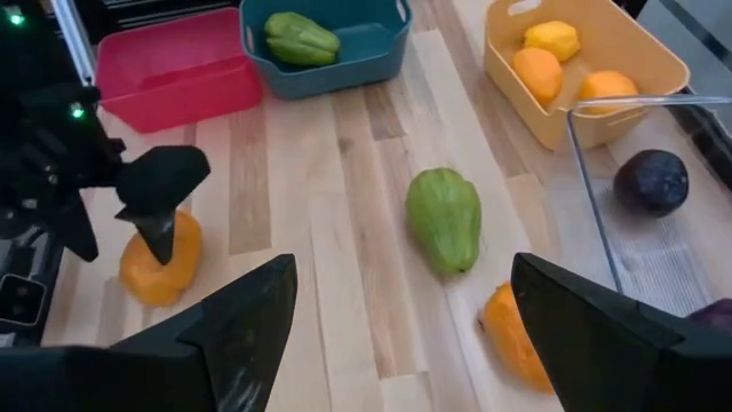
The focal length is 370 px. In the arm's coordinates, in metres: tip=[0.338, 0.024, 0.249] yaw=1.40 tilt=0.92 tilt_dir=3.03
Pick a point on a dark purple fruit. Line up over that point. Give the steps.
Dark purple fruit: at (652, 177)
Going straight down, the gripper lands at: (407, 386)
Error right in the image ≈ 0.236 m
Error up in the image ≈ 0.168 m
Image right, in the arm's axes = (cos(yaw), sin(yaw)) = (cos(1.40), sin(1.40)) = (0.170, 0.985)
Image up, in the arm's axes = (-sin(yaw), cos(yaw)) = (-0.985, 0.170)
Move = error right × image right + error up × image up = 0.236 × (0.170, 0.985) + 0.168 × (-0.985, 0.170) = (-0.125, 0.261) m
New position = tip + move = (0.338, 0.024) + (-0.125, 0.261) = (0.213, 0.285) m
Distance to move = √((-0.125)² + 0.261²) = 0.289 m
Lined up already (within 0.02 m)? 0.289 ≥ 0.02, so no
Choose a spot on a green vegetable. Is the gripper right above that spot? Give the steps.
Green vegetable: at (303, 45)
Going straight down, the gripper lands at: (407, 386)
Error right in the image ≈ -0.113 m
Error up in the image ≈ 0.391 m
Image right, in the arm's axes = (cos(yaw), sin(yaw)) = (cos(1.40), sin(1.40)) = (0.170, 0.985)
Image up, in the arm's axes = (-sin(yaw), cos(yaw)) = (-0.985, 0.170)
Move = error right × image right + error up × image up = -0.113 × (0.170, 0.985) + 0.391 × (-0.985, 0.170) = (-0.404, -0.045) m
New position = tip + move = (0.338, 0.024) + (-0.404, -0.045) = (-0.066, -0.021) m
Distance to move = √((-0.404)² + (-0.045)²) = 0.406 m
Lined up (within 0.02 m)? 0.406 ≥ 0.02, so no
